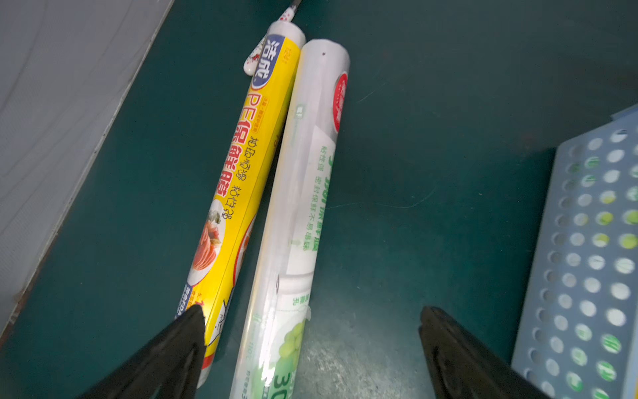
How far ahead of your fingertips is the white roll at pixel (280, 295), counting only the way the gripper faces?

5.3 cm

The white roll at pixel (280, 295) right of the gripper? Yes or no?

no

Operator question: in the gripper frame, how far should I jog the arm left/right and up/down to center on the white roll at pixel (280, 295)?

left 2.7 cm; down 5.0 cm

